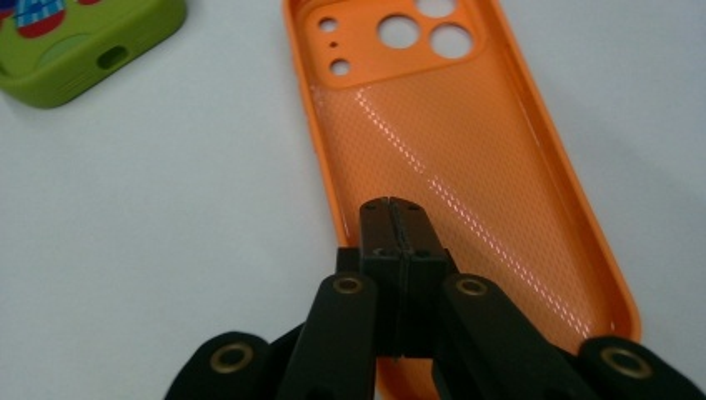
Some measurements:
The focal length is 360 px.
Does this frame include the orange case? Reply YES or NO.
YES
